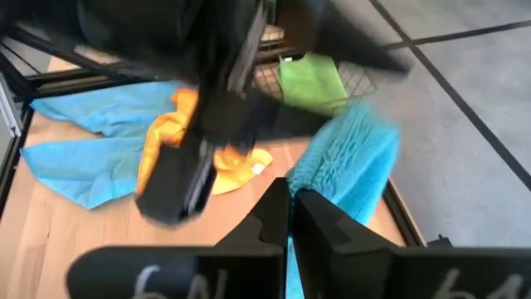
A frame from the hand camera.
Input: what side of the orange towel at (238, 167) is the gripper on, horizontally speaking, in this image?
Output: Right.
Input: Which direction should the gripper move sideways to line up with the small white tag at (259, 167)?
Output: Left.
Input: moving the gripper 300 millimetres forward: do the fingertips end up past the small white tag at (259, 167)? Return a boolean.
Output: False
